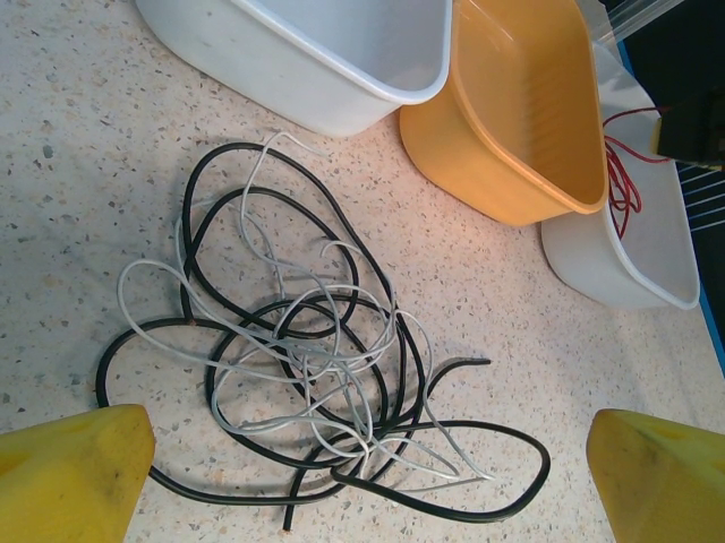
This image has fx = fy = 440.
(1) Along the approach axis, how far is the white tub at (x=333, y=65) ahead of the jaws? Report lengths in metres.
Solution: 0.141 m from the fingertips.
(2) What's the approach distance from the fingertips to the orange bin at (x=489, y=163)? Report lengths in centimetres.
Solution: Estimated 19.6 cm.
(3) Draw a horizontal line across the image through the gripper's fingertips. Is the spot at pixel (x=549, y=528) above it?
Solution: No.
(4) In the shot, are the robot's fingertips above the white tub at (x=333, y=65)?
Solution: No.
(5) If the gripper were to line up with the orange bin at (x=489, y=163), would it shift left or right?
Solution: Looks like right.
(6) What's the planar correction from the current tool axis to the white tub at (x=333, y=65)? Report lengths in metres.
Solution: You'd move 0.016 m left and 0.066 m up.
